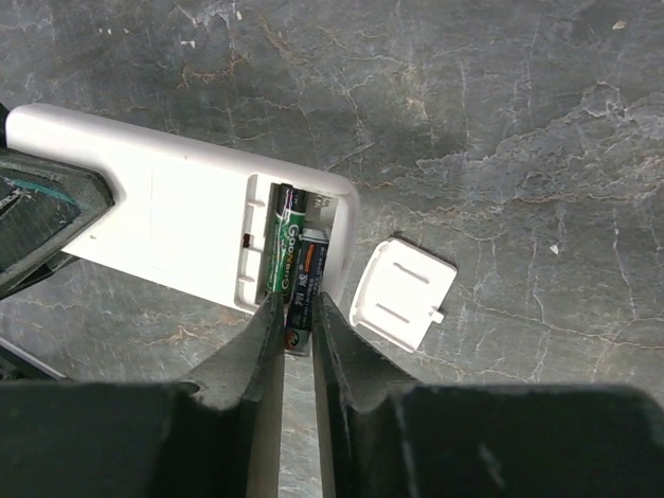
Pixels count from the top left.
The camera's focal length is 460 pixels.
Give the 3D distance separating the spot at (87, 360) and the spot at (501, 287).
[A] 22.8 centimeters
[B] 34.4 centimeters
B
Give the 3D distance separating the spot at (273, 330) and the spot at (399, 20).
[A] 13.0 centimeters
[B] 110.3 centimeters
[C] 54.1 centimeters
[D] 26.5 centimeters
A
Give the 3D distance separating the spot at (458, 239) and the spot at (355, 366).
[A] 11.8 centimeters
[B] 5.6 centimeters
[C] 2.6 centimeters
A
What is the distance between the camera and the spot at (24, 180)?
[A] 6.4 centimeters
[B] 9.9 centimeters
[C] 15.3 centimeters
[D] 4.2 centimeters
C
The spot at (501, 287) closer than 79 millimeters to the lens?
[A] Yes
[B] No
B
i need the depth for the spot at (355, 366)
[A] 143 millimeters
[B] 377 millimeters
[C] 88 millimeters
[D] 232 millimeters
C
